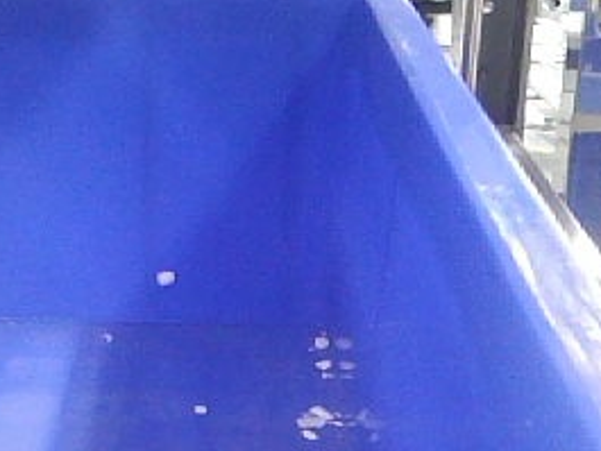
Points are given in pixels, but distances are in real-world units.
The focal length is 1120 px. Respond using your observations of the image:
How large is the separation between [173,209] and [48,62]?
0.090m

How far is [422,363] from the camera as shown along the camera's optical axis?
348 millimetres

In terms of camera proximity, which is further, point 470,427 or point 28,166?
point 28,166

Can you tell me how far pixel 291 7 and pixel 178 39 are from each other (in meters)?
0.052

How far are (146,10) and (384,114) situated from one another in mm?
135

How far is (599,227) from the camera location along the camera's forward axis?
0.930 m

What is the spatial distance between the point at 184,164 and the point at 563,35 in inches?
18.30

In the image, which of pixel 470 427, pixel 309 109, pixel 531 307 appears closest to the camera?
pixel 531 307

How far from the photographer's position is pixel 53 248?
1.745 ft

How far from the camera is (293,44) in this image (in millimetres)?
504

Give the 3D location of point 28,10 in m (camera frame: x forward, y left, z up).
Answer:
(0.488, 0.120, 0.095)

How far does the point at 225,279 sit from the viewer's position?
0.544 meters

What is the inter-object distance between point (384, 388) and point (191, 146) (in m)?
0.156

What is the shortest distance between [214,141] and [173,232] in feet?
0.162

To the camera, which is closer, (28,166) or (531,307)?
(531,307)

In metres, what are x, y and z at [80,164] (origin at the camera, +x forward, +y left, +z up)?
(0.517, 0.102, 0.029)

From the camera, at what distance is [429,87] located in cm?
36.4

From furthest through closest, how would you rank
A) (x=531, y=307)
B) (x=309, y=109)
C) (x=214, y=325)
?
1. (x=214, y=325)
2. (x=309, y=109)
3. (x=531, y=307)

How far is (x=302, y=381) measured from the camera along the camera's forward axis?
50.7 centimetres

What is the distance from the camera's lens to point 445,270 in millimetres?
313

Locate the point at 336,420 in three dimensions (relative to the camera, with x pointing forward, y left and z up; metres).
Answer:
(0.480, -0.015, -0.083)

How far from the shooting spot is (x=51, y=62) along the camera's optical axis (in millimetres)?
498
